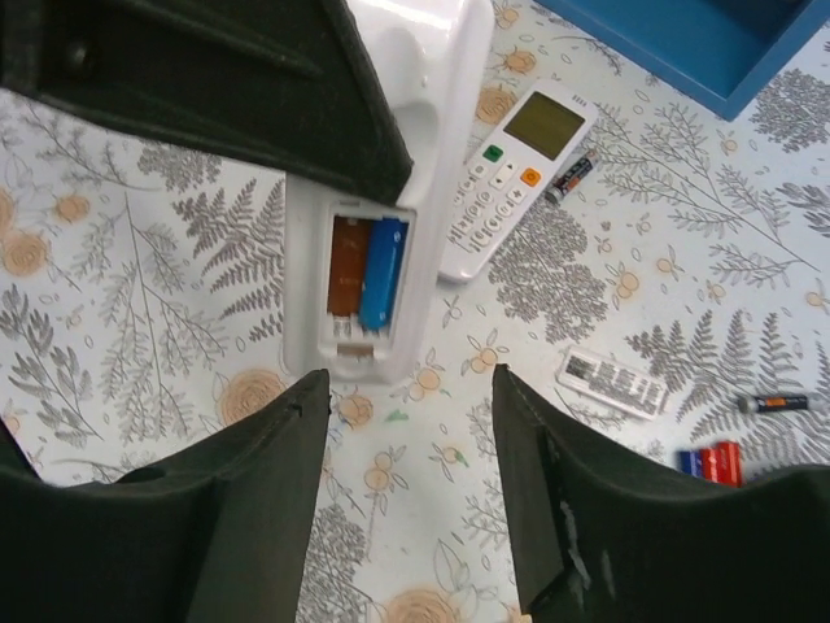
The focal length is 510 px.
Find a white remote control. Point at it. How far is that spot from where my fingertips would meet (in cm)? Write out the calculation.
Where the fingertips would meet: at (410, 382), depth ≈ 14.9 cm
White remote control: at (520, 158), depth ≈ 29.6 cm
Forward = object depth - fingertip depth = 29.6 - 14.9 = 14.7 cm
Right of the fingertips ≈ 6.3 cm
Down from the fingertips ≈ -11.1 cm
Total distance = sqrt(forward^2 + right^2 + down^2) = sqrt(14.7^2 + 6.3^2 + (-11.1)^2) = 19.5 cm
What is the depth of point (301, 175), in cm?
12.3
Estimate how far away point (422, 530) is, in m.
0.267
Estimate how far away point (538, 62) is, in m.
0.338
